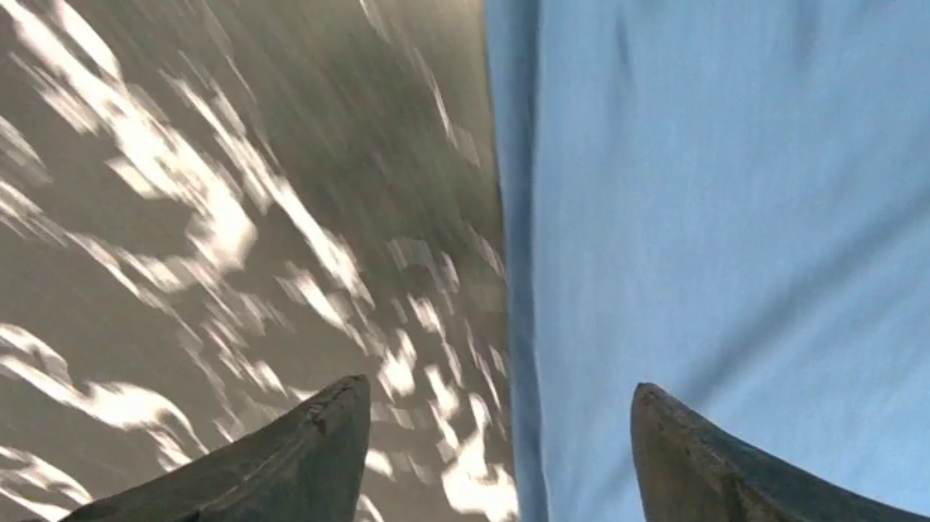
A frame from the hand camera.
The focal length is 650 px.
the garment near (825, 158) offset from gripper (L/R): 0.110 m right
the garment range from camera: 0.218 m
